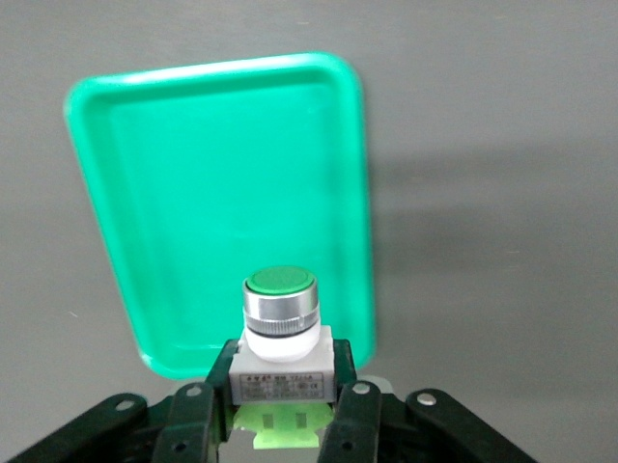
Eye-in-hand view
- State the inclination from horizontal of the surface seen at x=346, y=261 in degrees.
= 57
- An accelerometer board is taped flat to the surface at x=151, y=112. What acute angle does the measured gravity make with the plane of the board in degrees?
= 88
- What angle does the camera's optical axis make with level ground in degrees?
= 69
